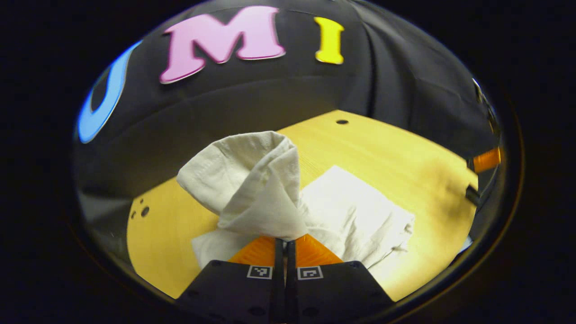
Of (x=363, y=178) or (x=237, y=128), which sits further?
(x=237, y=128)

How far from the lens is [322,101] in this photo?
1.776ft

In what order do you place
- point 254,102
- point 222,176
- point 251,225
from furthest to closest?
point 254,102 > point 222,176 > point 251,225

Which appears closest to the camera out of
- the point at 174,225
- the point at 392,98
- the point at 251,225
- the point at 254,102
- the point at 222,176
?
the point at 251,225

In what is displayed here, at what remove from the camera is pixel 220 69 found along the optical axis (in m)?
0.244

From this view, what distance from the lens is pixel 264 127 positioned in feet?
1.516

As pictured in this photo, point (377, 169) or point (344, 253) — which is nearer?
point (344, 253)

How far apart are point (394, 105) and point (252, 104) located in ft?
2.259

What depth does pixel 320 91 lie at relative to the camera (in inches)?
19.48

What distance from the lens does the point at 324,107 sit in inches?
22.69

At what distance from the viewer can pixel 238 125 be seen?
0.394 m

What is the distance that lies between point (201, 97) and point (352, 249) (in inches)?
17.69

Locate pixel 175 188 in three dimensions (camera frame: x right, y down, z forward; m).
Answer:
(-0.367, 0.091, 0.362)

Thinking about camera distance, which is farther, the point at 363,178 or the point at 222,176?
the point at 363,178

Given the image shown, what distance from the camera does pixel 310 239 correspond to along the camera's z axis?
106 mm

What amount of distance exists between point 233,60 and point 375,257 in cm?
50.9

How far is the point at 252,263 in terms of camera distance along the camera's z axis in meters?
0.067

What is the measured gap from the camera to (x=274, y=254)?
8.1 cm

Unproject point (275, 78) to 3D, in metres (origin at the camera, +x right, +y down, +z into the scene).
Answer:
(-0.035, -0.286, 0.357)

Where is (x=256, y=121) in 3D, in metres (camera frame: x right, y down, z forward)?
(-0.097, -0.152, 0.426)

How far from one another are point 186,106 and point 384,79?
840 mm

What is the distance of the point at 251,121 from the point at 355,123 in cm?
44.4

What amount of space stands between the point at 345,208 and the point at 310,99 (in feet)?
1.515
